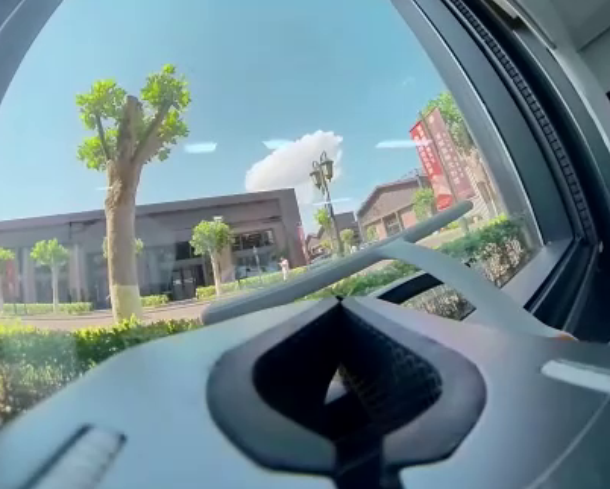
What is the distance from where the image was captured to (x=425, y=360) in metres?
0.063

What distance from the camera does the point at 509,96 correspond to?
0.222m

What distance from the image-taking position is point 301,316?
3.62 inches

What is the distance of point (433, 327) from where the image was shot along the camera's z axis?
0.075 meters

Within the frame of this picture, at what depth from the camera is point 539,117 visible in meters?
0.198

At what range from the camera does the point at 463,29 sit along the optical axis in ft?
0.764

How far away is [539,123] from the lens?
0.660 ft
